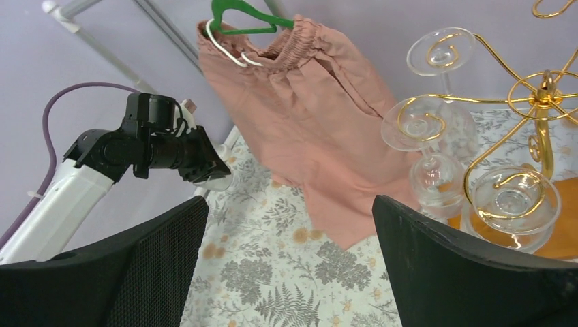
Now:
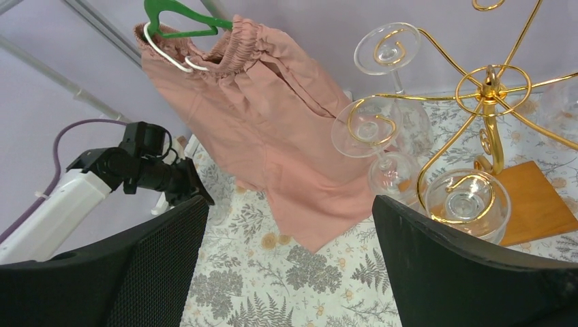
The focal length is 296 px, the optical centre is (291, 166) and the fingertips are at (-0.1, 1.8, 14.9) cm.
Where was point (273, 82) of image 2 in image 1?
[324, 79]
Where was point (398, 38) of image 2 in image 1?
[452, 42]
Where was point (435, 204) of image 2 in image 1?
[482, 199]
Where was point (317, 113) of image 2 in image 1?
[364, 111]
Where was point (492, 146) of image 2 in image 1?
[542, 153]
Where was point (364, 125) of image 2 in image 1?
[414, 122]
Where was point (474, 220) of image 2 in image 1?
[520, 216]
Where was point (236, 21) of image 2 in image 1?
[298, 20]
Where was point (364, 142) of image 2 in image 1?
[412, 137]
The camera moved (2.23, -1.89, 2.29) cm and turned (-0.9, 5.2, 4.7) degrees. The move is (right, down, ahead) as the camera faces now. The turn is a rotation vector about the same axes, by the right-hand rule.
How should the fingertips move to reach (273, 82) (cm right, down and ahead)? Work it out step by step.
Match in image 1: (324, 79)
Lens distortion: small
Without the rotation = (324, 79) rotated by (0.9, -5.2, -4.7) degrees = (290, 73)
Disparity in x = 290 - 273 = 17 px
Pixels from centre = 290 - 291 = -1 px
Depth = (focal length · move right - pixels from centre · move ahead) / disparity = (296 · 2.23 - (-1) · 2.29) / 17 = (660.08 - (-2.29)) / 17 = 662.37 / 17 = 39.0 cm
Right of the camera = (x - centre x) · depth / focal length = (273 - 291) · 39.0 / 296 = -2.4 cm
Down from the camera = (y - centre y) · depth / focal length = (82 - 166) · 39.0 / 296 = -11.1 cm
Offset = (right, down, depth) - fingertips = (-2.4, -11.1, 39.0) - (-0.1, 1.8, 14.9) = (-2.3, -12.9, 24.1) cm
Is that point where the fingertips would close? no
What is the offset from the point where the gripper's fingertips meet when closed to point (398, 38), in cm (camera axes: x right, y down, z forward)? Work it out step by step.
Match in image 1: (452, 42)
Lens distortion: small, but the point shifts too little to triangulate reliably
Estimated depth ≈ 31.2 cm
Right of the camera ≈ 11.4 cm
Down from the camera ≈ -13.7 cm
Offset = (right, down, depth) - fingertips = (11.4, -13.7, 31.2) - (-0.1, 1.8, 14.9) = (11.5, -15.5, 16.3) cm
Is that point where the fingertips would close? no
